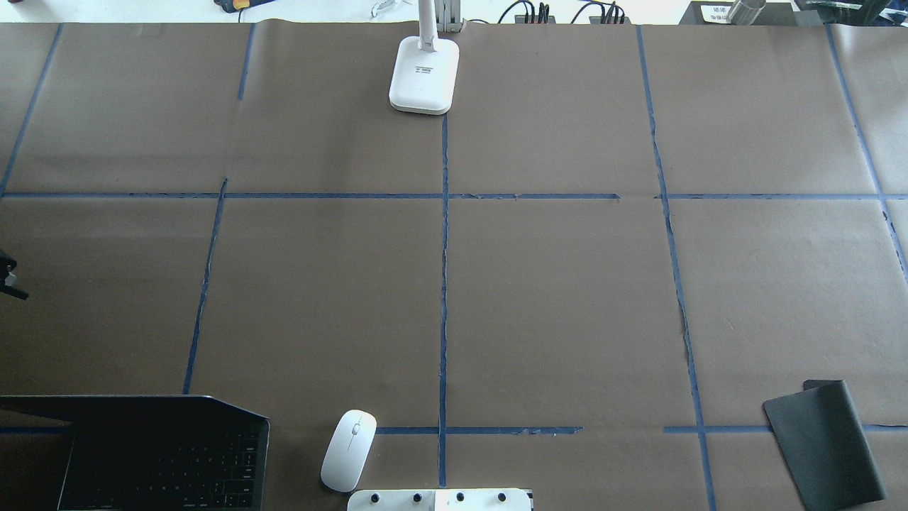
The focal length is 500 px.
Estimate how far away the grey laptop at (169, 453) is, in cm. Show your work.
Real size: about 29.4 cm
Edges: (69, 453), (269, 453)
Apparent size = 269 - 69 = 200 px
Distance from the camera = focal length * real size / apparent size = 500 * 29.4 / 200 = 73.5 cm
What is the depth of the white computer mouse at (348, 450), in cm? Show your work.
Real size: about 5.7 cm
Edges: (330, 443), (367, 456)
Apparent size = sqrt((367 - 330)^2 + (456 - 443)^2) = 39 px
Distance from the camera = focal length * real size / apparent size = 500 * 5.7 / 39 = 73.1 cm
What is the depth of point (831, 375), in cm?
79.1
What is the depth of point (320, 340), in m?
0.802
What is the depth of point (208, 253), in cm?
85.5
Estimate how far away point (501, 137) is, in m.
0.941
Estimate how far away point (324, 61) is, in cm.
100.4
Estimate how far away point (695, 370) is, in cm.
79.0
